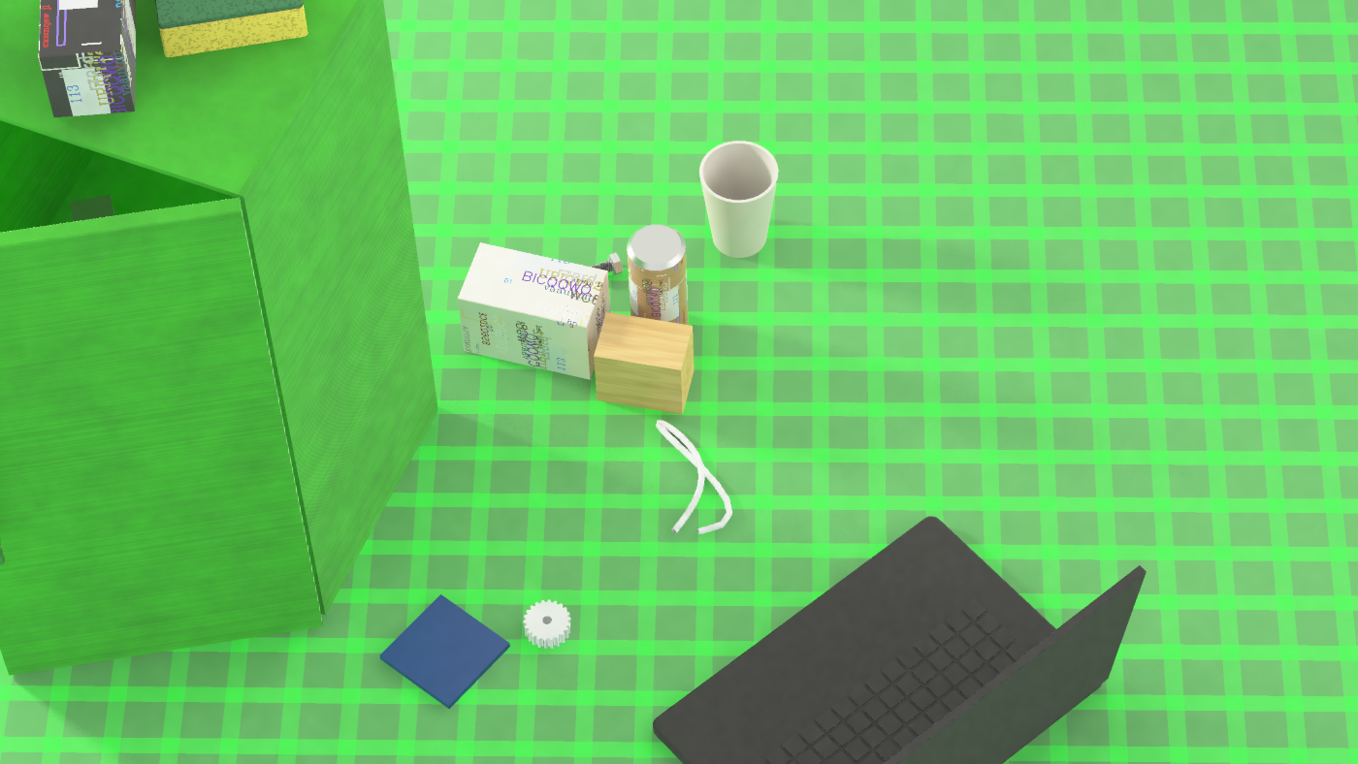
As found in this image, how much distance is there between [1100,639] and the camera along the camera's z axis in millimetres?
3012

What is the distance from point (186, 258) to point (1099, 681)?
0.902m

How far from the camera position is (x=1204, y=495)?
10.650 feet

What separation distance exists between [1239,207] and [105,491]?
1139 millimetres

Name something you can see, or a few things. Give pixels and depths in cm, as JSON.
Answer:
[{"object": "can", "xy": [658, 273], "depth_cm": 324.7}, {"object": "gear", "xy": [547, 623], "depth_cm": 318.3}]

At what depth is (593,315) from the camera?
3.283 metres

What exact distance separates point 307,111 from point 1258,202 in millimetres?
1070

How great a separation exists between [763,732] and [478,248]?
1.777 ft

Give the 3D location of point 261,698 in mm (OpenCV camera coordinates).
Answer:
(-364, 276, 3146)

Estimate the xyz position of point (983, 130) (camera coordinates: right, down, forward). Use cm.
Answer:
(29.5, -24.4, 349.4)

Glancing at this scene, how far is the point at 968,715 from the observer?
2896mm

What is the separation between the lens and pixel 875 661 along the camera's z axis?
10.303 ft

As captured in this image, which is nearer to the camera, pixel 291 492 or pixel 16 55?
pixel 16 55

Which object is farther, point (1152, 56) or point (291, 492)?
point (1152, 56)

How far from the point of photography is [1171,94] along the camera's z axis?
3.515 metres

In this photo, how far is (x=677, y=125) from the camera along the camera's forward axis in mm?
3505

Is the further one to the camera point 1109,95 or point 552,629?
point 1109,95

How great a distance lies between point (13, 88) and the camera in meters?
2.767
